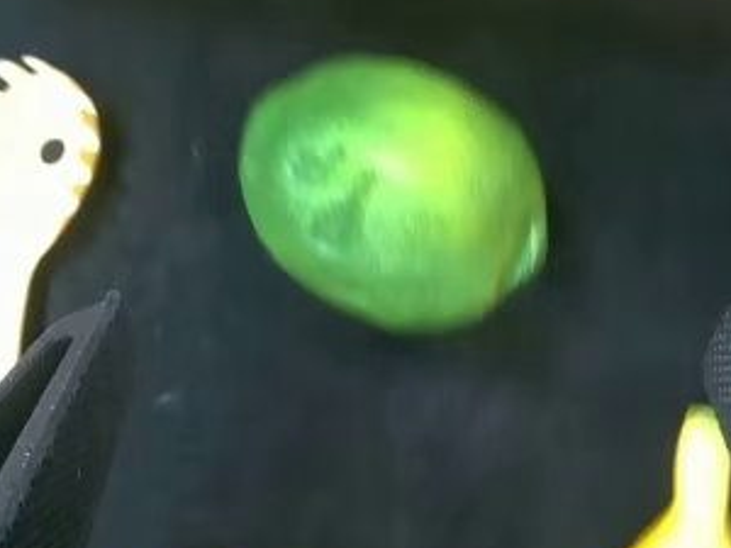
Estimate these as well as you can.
### More than 4 cm wide: is that true of the green lime at pixel (391, 166)? Answer in JSON.
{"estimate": true}

### Estimate how far from the lens the green lime at pixel (391, 166) is. In centimetres, please. Answer in JSON.
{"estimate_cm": 18}

